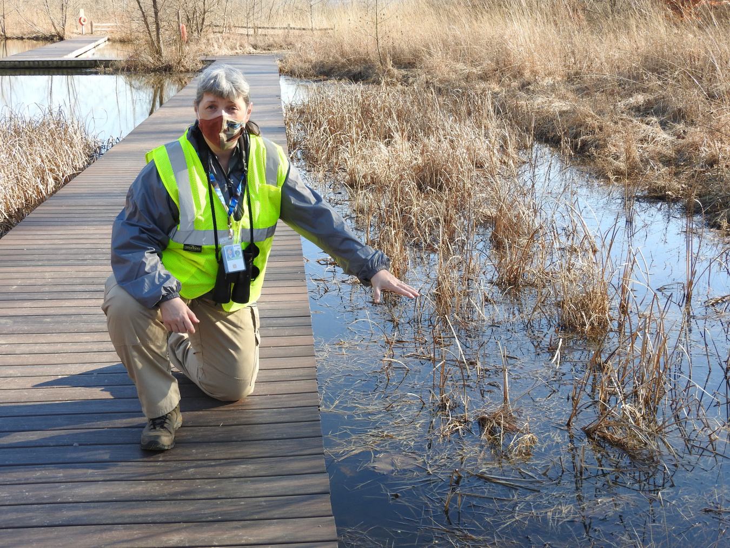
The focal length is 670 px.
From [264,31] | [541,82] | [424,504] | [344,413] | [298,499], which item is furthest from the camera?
[264,31]

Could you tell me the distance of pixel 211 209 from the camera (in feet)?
7.05

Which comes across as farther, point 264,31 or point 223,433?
point 264,31

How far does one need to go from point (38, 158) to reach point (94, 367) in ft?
12.8

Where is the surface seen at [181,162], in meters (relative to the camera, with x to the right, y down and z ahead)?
(-0.58, -0.36, 2.12)

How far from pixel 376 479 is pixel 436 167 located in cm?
365

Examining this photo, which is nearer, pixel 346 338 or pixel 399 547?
pixel 399 547

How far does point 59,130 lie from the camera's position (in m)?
6.84

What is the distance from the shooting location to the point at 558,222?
203 inches

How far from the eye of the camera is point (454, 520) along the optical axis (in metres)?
2.35

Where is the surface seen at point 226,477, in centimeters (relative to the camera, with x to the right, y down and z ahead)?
(-43, 63, 207)

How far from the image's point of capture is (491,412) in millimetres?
2916

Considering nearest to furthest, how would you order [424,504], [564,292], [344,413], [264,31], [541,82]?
[424,504] < [344,413] < [564,292] < [541,82] < [264,31]

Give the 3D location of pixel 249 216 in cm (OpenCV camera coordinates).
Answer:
(-39, -19, 224)

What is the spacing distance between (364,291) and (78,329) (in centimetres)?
182

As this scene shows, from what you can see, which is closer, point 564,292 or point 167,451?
point 167,451

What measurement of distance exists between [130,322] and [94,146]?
20.0 feet

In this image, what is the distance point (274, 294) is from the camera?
353cm

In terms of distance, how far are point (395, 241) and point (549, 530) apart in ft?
8.16

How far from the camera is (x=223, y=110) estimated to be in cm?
213

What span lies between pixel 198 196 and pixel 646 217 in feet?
14.4

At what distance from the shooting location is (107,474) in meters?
2.06

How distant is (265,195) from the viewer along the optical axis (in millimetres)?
2273
